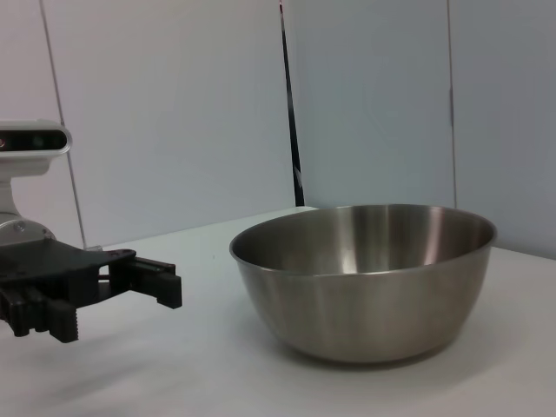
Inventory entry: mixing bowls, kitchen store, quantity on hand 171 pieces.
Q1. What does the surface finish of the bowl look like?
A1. It has a smooth, brushed metallic finish with soft vertical streaks of light and shade.

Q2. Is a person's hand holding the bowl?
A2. No, nobody is touching it.

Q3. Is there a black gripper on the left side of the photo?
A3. Yes, a black gripper is visible on the left.

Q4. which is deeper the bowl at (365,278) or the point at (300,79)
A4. point at (300,79)

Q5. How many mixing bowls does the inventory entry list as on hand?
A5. The entry lists 171 pieces on hand.

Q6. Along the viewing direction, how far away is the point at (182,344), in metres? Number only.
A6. 0.481

